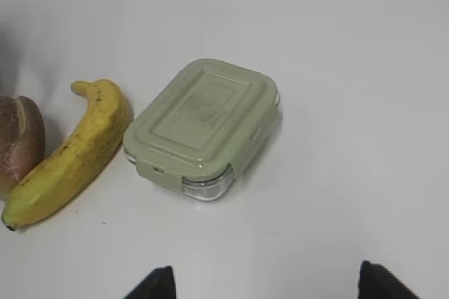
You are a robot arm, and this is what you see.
The real-world width of the lunch box is close to 11.0 cm.
